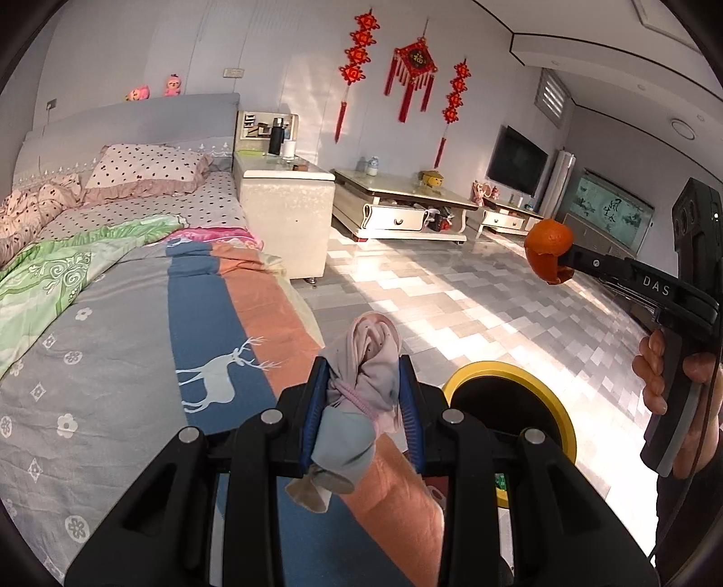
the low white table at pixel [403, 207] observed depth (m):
2.18
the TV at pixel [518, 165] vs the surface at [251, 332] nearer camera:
surface at [251, 332]
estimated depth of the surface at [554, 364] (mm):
1362
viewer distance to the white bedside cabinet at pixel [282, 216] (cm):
122
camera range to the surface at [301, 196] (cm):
122
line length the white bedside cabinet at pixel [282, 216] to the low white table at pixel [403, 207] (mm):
1236
